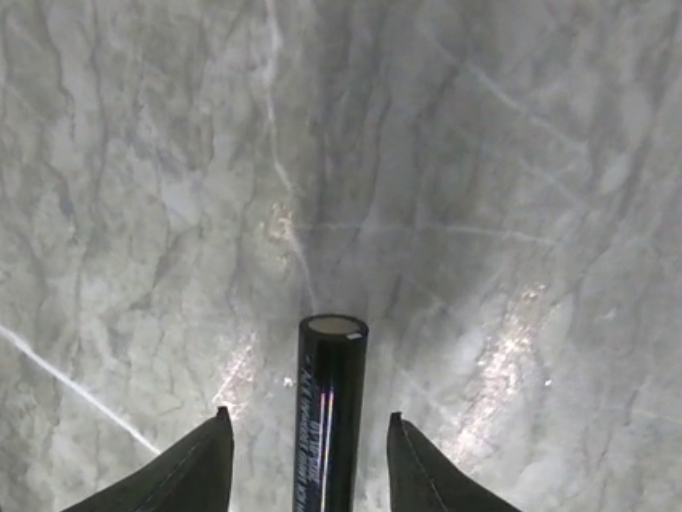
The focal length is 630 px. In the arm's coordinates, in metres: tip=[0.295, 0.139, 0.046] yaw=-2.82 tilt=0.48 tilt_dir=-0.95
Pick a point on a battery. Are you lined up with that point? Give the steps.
Battery: at (331, 339)
Going straight down, the gripper lands at: (320, 397)
Offset right in the picture ≈ 0.003 m
Offset up in the picture ≈ 0.017 m
Picture right, in the arm's axes = (cos(yaw), sin(yaw)) = (cos(-2.82), sin(-2.82)) = (-0.949, -0.316)
Picture up, in the arm's axes = (-sin(yaw), cos(yaw)) = (0.316, -0.949)
Move = offset right × picture right + offset up × picture up = 0.003 × (-0.949, -0.316) + 0.017 × (0.316, -0.949) = (0.003, -0.017) m
New position = tip + move = (0.295, 0.139) + (0.003, -0.017) = (0.298, 0.122) m
Distance to move = √(0.003² + (-0.017)²) = 0.017 m
Lined up (within 0.02 m)? 0.017 < 0.02, so yes
